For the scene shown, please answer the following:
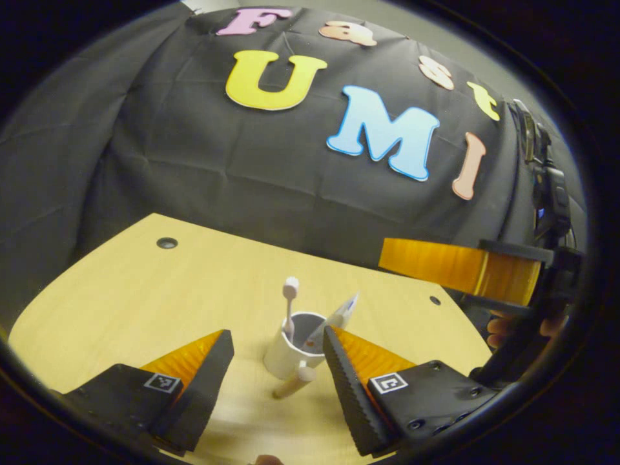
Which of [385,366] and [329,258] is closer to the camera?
[385,366]

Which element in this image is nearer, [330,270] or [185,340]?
[185,340]

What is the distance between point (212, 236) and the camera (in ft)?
1.982

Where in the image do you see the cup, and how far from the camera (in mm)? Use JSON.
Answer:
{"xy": [287, 351], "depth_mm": 224}

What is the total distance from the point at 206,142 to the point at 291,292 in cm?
69.3

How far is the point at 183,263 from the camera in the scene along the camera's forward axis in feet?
1.377

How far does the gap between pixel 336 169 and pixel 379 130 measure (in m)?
0.264

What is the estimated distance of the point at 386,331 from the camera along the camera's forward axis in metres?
0.427

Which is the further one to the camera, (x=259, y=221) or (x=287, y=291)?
(x=259, y=221)

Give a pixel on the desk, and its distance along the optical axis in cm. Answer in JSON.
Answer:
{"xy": [152, 290], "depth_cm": 30.1}

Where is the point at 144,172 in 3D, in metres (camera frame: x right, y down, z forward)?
(-0.650, -0.289, 0.603)

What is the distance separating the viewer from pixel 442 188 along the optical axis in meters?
0.748

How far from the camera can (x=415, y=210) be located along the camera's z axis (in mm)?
795

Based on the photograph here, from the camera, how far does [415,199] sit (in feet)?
2.551

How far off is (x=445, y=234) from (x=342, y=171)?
54.0 centimetres

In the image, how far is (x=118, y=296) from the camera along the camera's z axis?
24.3 centimetres

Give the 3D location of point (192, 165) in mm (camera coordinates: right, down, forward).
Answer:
(-418, -288, 631)

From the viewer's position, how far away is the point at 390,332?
427 millimetres

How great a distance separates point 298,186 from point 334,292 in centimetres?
41.7
